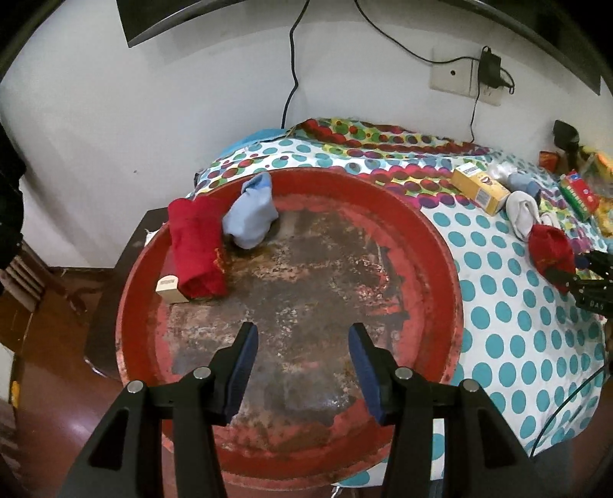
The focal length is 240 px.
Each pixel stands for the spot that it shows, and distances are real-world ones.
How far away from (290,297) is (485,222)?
0.27m

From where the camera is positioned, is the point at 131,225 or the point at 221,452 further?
the point at 131,225

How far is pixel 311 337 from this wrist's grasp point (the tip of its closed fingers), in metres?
0.07

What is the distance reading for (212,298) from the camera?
0.23m

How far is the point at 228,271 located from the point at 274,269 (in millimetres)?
51

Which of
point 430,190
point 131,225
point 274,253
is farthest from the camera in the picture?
point 131,225

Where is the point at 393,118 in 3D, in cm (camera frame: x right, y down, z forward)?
(17.5, -28.1, 36.4)

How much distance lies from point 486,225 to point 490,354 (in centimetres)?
17.4

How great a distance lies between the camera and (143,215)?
2.120ft

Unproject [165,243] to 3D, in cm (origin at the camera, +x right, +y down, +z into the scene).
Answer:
(-16.4, -2.6, 24.7)

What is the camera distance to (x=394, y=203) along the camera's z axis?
0.23 m

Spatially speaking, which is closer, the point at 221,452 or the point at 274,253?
the point at 221,452

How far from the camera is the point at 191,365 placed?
7.25 inches

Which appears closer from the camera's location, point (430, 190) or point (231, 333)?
point (231, 333)

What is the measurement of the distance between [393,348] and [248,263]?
0.17m

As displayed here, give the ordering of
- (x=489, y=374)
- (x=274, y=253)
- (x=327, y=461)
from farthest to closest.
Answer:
1. (x=274, y=253)
2. (x=489, y=374)
3. (x=327, y=461)

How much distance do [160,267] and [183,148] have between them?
364 mm

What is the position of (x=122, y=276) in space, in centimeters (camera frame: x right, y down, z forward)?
(-45.1, 3.0, 46.3)

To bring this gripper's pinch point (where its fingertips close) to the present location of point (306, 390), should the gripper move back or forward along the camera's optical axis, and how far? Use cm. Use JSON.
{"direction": "forward", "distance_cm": 3.4}

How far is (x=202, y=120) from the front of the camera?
399 mm

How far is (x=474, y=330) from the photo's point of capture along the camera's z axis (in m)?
0.17

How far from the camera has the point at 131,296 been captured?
198mm

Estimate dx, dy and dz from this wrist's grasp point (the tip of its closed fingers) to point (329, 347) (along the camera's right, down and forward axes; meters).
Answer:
(0.022, 0.033, 0.054)

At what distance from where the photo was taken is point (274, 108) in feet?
1.24

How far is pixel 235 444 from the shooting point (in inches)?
5.51

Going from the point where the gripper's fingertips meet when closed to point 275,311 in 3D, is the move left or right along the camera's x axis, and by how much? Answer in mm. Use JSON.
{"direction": "left", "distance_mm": 24}

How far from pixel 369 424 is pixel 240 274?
0.610 feet
